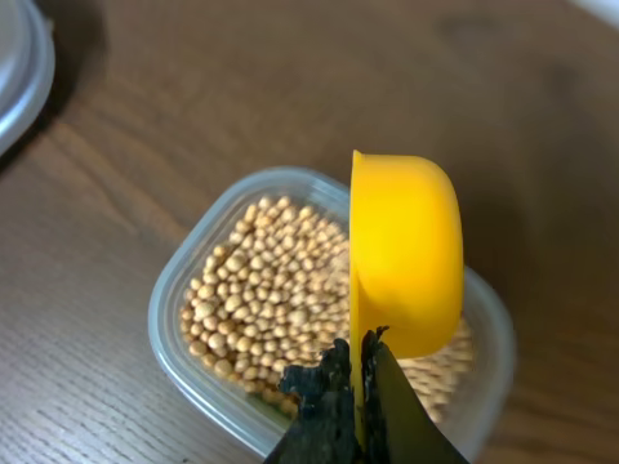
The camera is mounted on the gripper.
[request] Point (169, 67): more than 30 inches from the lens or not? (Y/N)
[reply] N
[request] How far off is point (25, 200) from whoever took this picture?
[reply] about 10.9 inches
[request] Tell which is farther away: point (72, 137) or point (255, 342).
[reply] point (72, 137)
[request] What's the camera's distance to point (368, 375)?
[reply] about 3.1 inches
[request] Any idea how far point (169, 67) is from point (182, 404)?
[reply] about 8.8 inches
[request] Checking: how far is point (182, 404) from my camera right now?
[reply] about 9.9 inches
